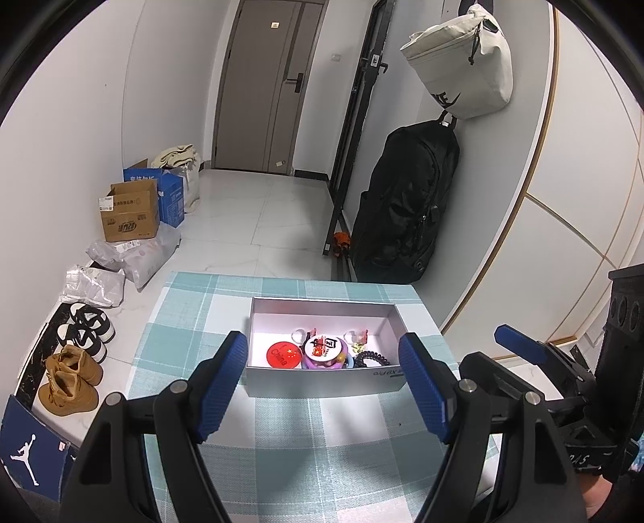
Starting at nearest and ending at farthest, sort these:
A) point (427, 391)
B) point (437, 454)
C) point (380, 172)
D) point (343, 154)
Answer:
point (427, 391) → point (437, 454) → point (380, 172) → point (343, 154)

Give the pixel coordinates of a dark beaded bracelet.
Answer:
(372, 356)

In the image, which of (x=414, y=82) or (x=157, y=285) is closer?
(x=414, y=82)

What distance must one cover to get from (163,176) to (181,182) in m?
0.118

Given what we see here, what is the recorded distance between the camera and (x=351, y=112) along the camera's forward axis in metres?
1.869

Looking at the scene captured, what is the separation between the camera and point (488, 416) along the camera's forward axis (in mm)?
51

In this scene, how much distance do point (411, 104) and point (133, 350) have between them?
1.324 m

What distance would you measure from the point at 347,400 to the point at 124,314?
897mm

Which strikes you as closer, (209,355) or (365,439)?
(365,439)

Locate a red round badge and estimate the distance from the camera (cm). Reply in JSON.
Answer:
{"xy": [283, 355], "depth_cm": 28.5}

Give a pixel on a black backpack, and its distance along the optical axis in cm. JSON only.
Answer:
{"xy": [406, 209], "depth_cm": 51.1}

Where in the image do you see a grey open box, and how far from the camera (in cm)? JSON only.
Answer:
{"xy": [318, 381], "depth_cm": 22.8}

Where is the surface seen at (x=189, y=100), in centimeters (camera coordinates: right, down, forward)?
(-105.3, -139.1, 140.6)

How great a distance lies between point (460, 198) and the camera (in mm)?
495

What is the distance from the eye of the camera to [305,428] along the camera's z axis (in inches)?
8.66

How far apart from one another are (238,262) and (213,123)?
1786 millimetres

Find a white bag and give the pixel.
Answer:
(463, 64)

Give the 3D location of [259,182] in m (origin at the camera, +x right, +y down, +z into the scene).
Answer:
(-0.556, -0.824, 2.082)

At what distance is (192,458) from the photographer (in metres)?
0.047

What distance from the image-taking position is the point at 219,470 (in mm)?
161

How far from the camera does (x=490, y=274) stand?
0.456m

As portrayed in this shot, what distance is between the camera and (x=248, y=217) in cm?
150.0

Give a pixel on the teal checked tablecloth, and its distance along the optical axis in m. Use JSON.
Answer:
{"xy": [281, 442], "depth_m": 0.202}
